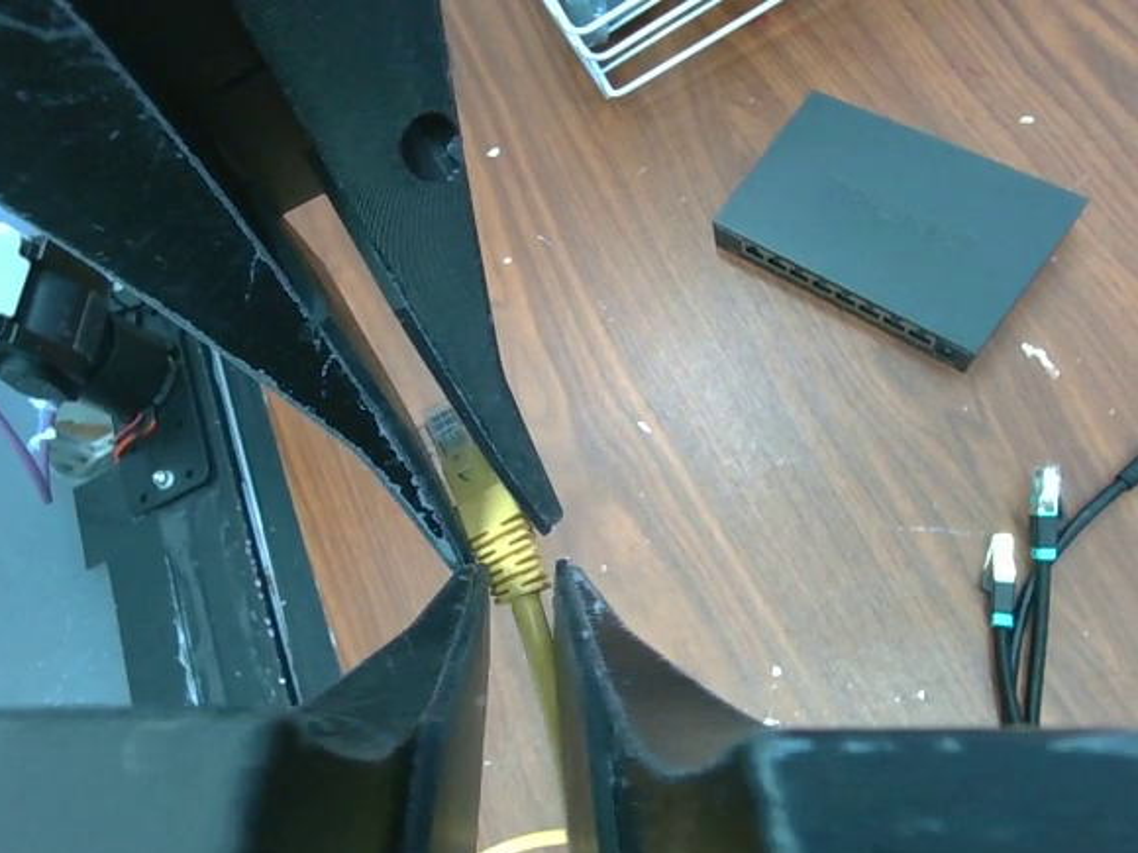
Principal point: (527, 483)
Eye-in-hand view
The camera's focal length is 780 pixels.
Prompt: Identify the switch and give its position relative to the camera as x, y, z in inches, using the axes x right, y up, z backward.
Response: (7.8, 5.6, -16.2)

